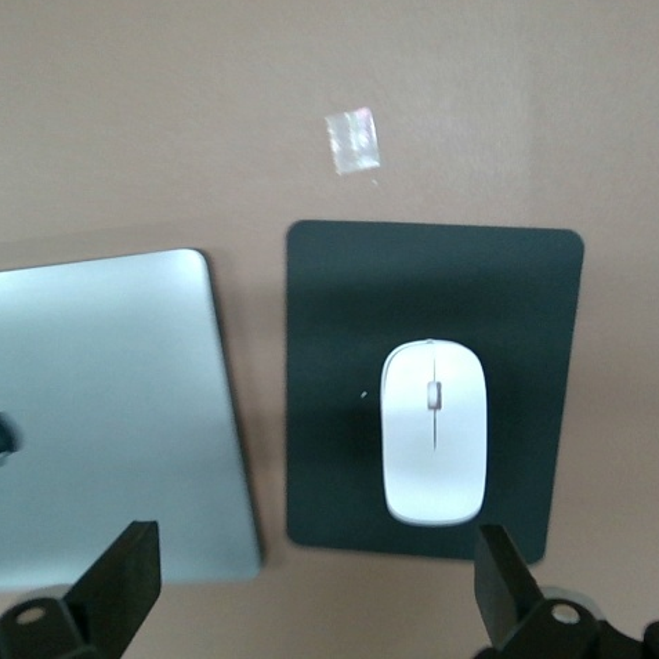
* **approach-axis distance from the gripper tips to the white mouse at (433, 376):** 0.13 m
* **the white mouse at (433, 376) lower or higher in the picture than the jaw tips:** higher
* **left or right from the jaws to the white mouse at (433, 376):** right
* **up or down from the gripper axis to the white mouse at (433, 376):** up
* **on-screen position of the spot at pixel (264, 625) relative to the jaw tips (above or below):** below
